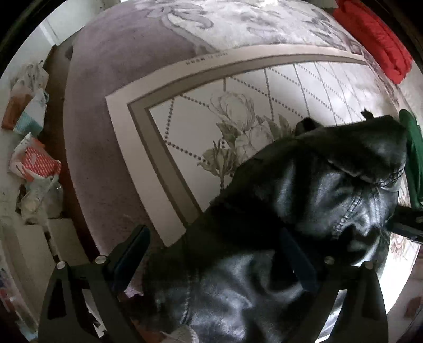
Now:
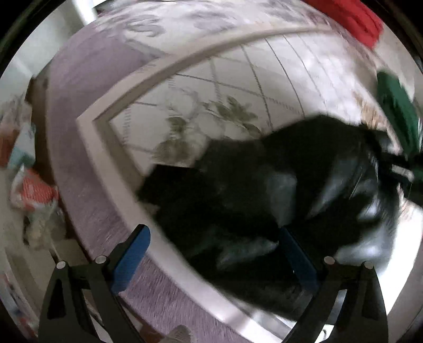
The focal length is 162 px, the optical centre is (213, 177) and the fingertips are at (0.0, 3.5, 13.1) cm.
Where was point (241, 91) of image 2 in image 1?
[293, 114]
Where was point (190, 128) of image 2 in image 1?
[243, 141]
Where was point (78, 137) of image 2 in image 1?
[106, 118]
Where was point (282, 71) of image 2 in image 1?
[327, 100]
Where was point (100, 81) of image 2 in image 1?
[140, 62]
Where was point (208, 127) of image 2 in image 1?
[260, 144]
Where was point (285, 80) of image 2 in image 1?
[329, 110]
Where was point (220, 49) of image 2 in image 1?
[274, 62]
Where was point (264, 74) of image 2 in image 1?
[312, 100]
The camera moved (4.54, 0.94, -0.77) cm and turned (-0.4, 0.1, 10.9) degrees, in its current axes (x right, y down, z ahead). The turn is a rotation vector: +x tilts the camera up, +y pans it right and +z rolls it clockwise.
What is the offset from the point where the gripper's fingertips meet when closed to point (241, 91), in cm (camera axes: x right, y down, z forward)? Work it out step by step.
In image 1: (293, 114)
Lens distortion: too large to triangulate
Depth by eye ≈ 17.5 cm
Right of the camera ≈ 3.5 cm
Down from the camera ≈ -10.5 cm
From the fingertips = (right, down, depth) - fingertips = (3.5, -10.5, 17.5) - (0.0, 3.5, 13.1) = (3.5, -14.0, 4.4) cm
Would closing now pinch that exact spot? no
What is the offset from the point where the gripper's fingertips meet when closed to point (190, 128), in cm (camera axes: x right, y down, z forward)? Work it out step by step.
In image 1: (243, 141)
Lens distortion: small
With the camera's turn undone = (243, 141) rotated by (0.4, -0.1, -10.9) degrees = (235, 135)
Disparity in x = 235 - 190 = 45 px
Pixels from centre = 235 - 213 = 22 px
Depth = (focal length × move right - pixels from centre × move ahead) / disparity = (162 × 4.54 - 22 × (-0.77)) / 45 = (735.48 - (-16.94)) / 45 = 752.42 / 45 = 16.7 cm
Right of the camera ≈ -2.4 cm
Down from the camera ≈ -5.3 cm
From the fingertips = (right, down, depth) - fingertips = (-2.4, -5.3, 16.7) - (0.0, 3.5, 13.1) = (-2.4, -8.8, 3.6) cm
Would closing now pinch that exact spot? no
